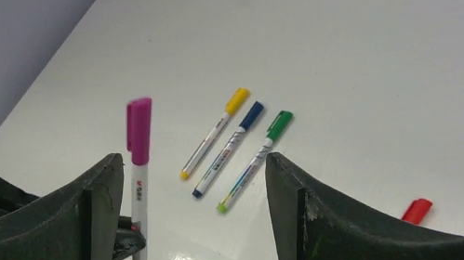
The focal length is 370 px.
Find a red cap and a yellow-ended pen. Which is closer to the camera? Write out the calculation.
Red cap: pixel (418, 209), depth ≈ 31.8 cm
Yellow-ended pen: pixel (241, 94), depth ≈ 47.3 cm
Depths: 31.8 < 47.3
Closer to the camera: red cap
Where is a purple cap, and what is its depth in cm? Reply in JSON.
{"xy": [139, 108], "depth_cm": 20.7}
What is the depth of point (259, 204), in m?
0.390
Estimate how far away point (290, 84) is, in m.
0.461
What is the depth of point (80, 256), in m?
0.094
